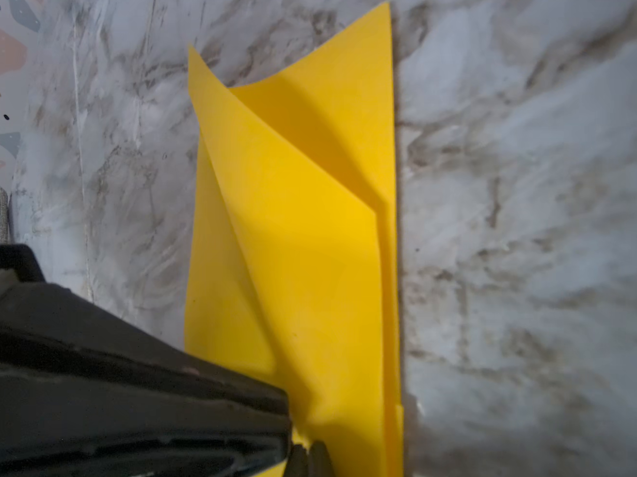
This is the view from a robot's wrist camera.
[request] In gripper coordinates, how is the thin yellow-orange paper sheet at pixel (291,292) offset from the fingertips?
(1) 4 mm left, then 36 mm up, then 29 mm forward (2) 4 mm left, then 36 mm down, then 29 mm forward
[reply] 1
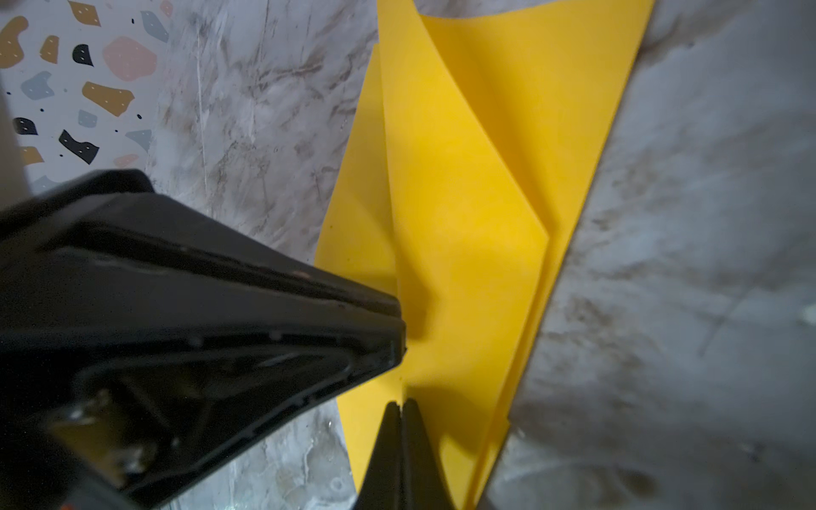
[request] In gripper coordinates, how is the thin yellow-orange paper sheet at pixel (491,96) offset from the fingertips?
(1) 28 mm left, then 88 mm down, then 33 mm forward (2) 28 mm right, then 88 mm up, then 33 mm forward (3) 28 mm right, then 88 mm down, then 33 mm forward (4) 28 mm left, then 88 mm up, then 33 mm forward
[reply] 2
